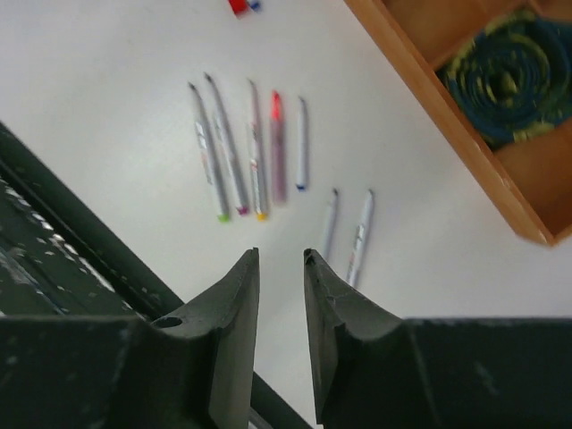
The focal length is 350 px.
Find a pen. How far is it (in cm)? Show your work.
Location: (201, 124)
Endpoints: (190, 83), (224, 221)
Span in pixels = √((224 - 190)² + (221 - 83)²) = 142 px
True span ≈ 13.4 cm
Distance = focal length × true span / span in pixels = 350 × 13.4 / 142 = 33.0 cm
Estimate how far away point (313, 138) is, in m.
0.325
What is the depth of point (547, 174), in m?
0.310
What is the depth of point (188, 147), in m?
0.336
